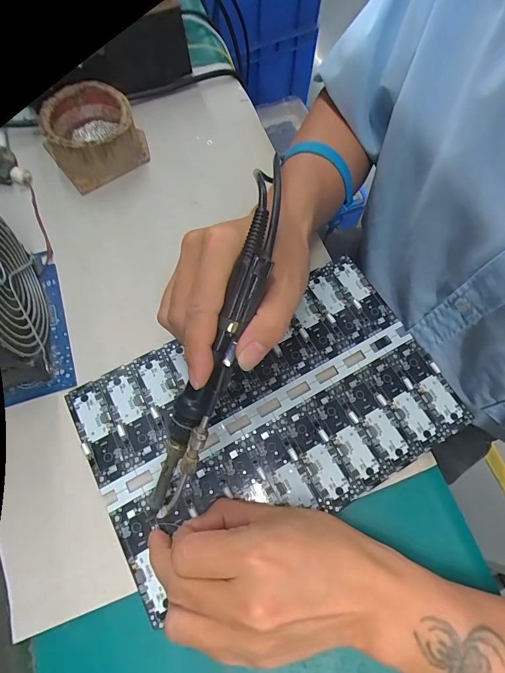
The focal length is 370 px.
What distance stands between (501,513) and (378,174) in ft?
5.240

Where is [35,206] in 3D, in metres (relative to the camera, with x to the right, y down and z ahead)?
(-0.208, -0.124, 0.353)

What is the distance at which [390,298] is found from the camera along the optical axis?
41.2 cm

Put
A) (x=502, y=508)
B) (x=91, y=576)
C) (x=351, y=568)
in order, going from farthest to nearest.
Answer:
(x=502, y=508)
(x=91, y=576)
(x=351, y=568)

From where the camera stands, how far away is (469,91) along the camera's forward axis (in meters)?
0.236

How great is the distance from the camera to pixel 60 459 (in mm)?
274

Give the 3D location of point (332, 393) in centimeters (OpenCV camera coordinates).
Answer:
(6.5, 4.6, 29.9)

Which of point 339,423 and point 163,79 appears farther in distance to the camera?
point 163,79

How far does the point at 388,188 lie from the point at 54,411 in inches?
13.81

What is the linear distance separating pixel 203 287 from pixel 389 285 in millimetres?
262

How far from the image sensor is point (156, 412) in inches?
11.31

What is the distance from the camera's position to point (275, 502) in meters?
0.268

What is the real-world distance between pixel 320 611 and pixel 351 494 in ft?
0.294

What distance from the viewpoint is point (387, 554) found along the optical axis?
0.735ft

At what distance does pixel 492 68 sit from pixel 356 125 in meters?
0.146

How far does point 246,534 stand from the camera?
0.661 ft

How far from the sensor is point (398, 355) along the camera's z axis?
31.3cm

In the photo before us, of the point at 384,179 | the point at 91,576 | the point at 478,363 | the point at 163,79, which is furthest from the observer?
the point at 163,79

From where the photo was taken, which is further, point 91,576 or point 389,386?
point 389,386

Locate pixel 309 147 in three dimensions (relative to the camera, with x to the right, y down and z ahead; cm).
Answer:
(5.0, -16.7, 32.6)

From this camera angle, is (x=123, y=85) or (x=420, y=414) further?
(x=123, y=85)

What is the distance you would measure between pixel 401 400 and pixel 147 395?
20.5cm

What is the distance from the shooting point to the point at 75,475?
27.1 cm
